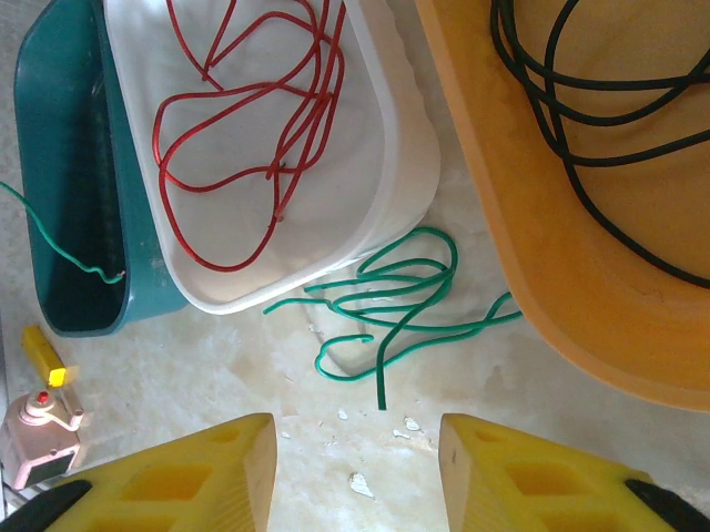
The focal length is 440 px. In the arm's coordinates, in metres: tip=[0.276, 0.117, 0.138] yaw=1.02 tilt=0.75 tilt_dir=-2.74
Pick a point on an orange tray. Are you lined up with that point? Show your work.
Orange tray: pixel (533, 278)
Going straight down, the gripper lands at: (529, 338)
Error right in the picture ≈ 0.018 m
Error up in the picture ≈ 0.031 m
Picture right, in the arm's axes = (cos(yaw), sin(yaw)) = (cos(1.02), sin(1.02)) = (0.523, 0.852)
Picture up, in the arm's axes = (-sin(yaw), cos(yaw)) = (-0.852, 0.523)
Move = error right × picture right + error up × picture up = 0.018 × (0.523, 0.852) + 0.031 × (-0.852, 0.523) = (-0.017, 0.032) m
Goal = tip + move = (0.276, 0.117) + (-0.017, 0.032) = (0.259, 0.149) m
Distance to move = √((-0.017)² + 0.032²) = 0.036 m
Lined up (within 0.02 m)? 0.036 ≥ 0.02, so no
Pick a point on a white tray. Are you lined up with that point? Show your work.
White tray: pixel (387, 212)
Going straight down, the gripper lands at: (529, 338)
Error right in the picture ≈ -0.034 m
Error up in the picture ≈ 0.054 m
Picture right, in the arm's axes = (cos(yaw), sin(yaw)) = (cos(1.02), sin(1.02)) = (0.523, 0.852)
Picture up, in the arm's axes = (-sin(yaw), cos(yaw)) = (-0.852, 0.523)
Move = error right × picture right + error up × picture up = -0.034 × (0.523, 0.852) + 0.054 × (-0.852, 0.523) = (-0.064, -0.001) m
Goal = tip + move = (0.276, 0.117) + (-0.064, -0.001) = (0.212, 0.116) m
Distance to move = √((-0.064)² + (-0.001)²) = 0.064 m
Lined up (within 0.02 m)? 0.064 ≥ 0.02, so no
